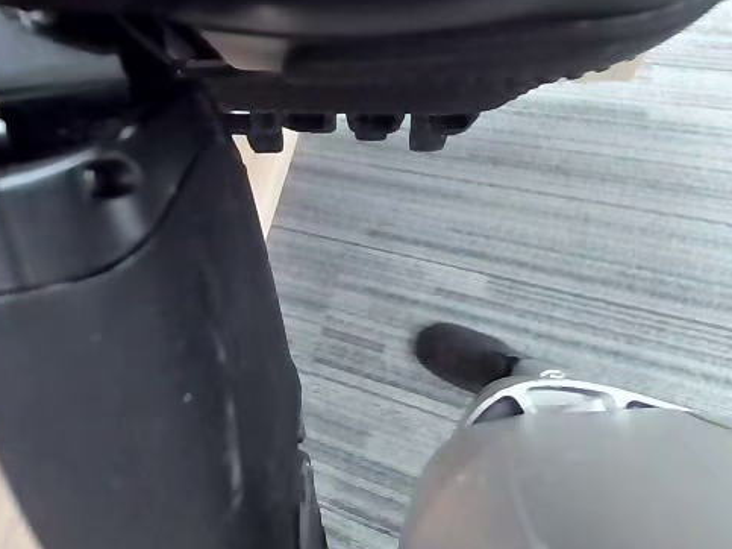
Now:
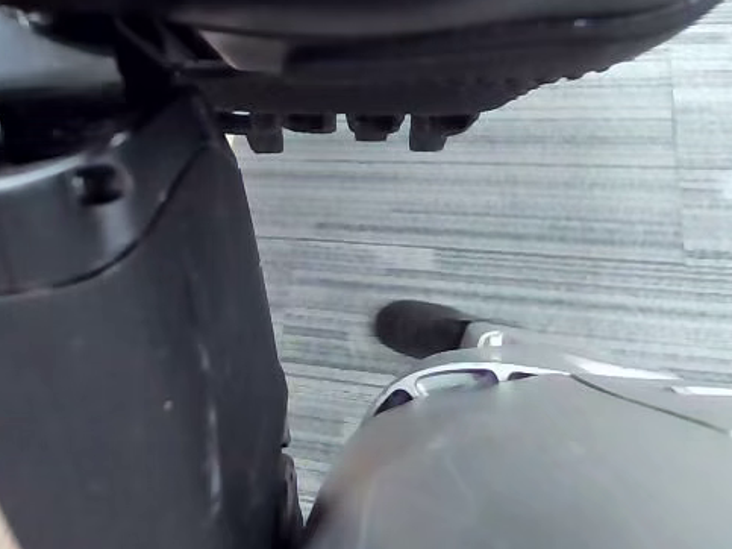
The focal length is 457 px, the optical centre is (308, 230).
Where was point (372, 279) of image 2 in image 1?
[418, 296]
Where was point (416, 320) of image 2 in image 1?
[459, 346]
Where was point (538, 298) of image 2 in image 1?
[594, 345]
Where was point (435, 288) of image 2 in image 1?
[484, 317]
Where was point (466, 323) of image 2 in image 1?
[514, 359]
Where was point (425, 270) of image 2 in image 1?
[475, 296]
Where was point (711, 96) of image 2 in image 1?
out of view
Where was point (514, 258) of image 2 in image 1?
[574, 299]
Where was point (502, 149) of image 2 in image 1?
[578, 183]
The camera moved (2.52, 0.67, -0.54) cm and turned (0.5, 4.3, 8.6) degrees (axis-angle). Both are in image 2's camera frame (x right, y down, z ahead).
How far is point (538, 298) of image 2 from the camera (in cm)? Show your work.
Match in image 1: (594, 345)
Lens distortion: small
Without the rotation = (594, 345) rotated by (-0.5, -4.3, -8.6) degrees = (562, 304)
Shift in x = 562 − 538 = 24 px
Pixels from centre = 562 − 308 = 254 px
Depth = (focal length × move right − pixels from centre × move ahead) ÷ shift = (457 × 2.52 − 254 × (-0.54)) ÷ 24 = (1151.64 − (-137.16)) ÷ 24 = 1288.8 ÷ 24 = 53.7 cm
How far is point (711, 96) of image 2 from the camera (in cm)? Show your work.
Match in image 1: out of view, so can't triangulate
Depth by eye ≈ 53.6 cm
